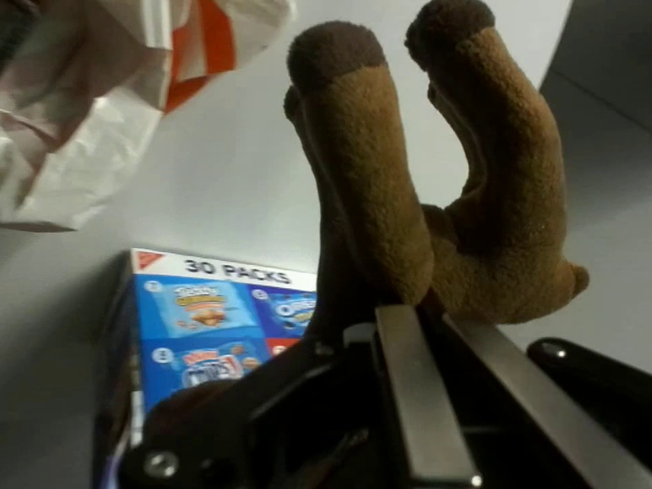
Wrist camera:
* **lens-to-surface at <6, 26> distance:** 12.7 inches.
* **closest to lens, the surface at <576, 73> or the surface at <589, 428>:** The surface at <589, 428>.
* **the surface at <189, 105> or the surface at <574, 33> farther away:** The surface at <574, 33>.
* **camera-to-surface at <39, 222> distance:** 13.3 inches.
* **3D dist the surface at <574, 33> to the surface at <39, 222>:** 44.8 inches.
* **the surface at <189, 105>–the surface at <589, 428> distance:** 16.3 inches.
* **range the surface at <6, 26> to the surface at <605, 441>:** 15.5 inches.
